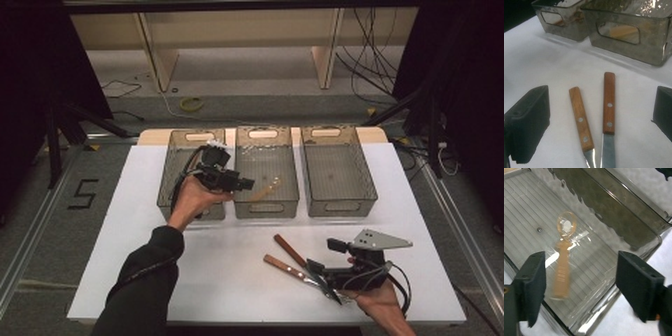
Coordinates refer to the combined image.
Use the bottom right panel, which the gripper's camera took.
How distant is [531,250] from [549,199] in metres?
0.106

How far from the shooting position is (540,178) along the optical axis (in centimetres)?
27.6

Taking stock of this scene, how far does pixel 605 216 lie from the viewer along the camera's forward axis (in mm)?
231

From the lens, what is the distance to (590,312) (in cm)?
20.0

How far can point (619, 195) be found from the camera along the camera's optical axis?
230 millimetres

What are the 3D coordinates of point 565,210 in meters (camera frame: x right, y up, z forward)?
(-0.040, 0.073, 0.263)

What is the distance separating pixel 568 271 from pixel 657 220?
140 mm

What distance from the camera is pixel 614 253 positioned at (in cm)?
25.8

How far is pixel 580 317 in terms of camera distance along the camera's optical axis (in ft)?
0.630

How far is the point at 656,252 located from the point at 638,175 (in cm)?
17.9

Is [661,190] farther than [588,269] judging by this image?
Yes

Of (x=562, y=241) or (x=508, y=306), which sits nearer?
(x=508, y=306)

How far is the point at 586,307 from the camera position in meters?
0.201

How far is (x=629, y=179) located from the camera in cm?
36.6

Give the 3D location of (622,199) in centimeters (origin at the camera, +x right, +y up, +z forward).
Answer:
(5.0, 7.6, 22.9)

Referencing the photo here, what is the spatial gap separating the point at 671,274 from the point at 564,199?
0.754 ft

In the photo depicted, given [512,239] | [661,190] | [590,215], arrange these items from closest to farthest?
1. [512,239]
2. [590,215]
3. [661,190]
